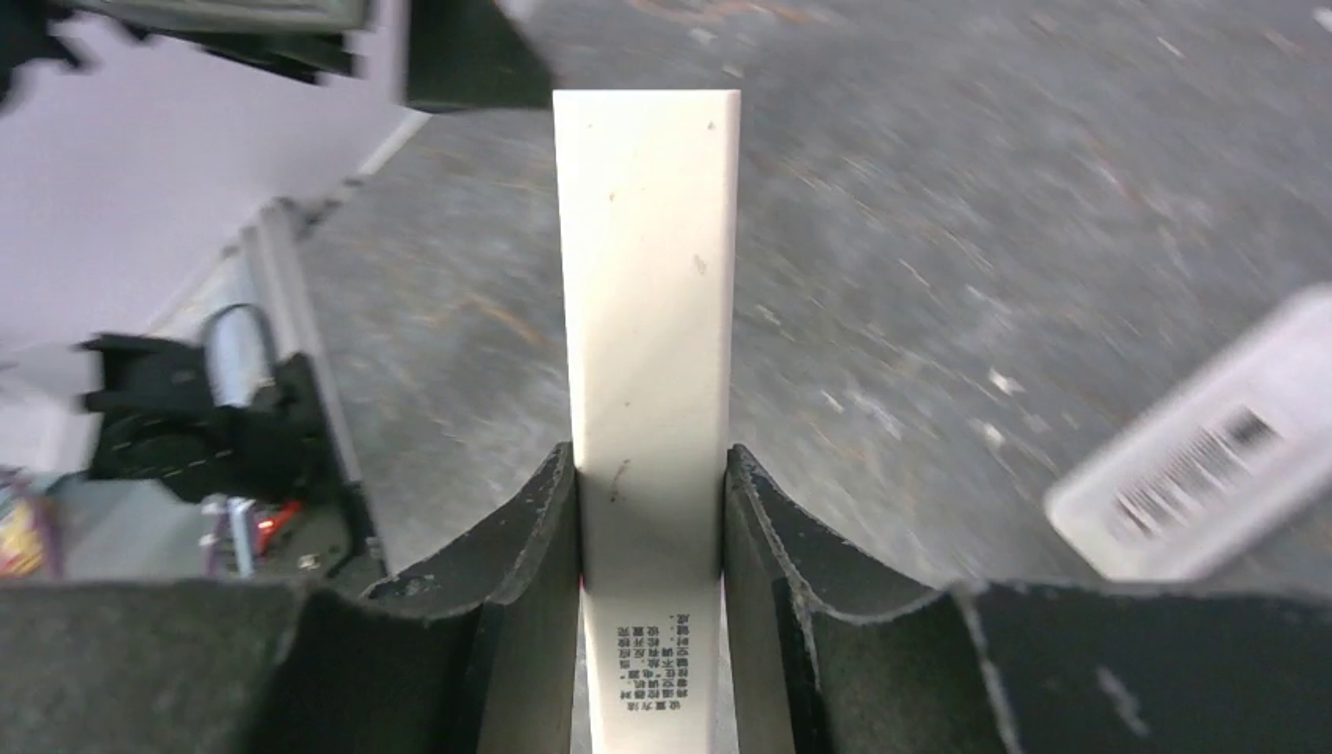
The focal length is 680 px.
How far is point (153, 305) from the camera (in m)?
0.700
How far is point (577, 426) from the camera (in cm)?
12.3
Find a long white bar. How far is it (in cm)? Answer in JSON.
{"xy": [644, 142], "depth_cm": 10.5}
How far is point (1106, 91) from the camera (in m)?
0.322
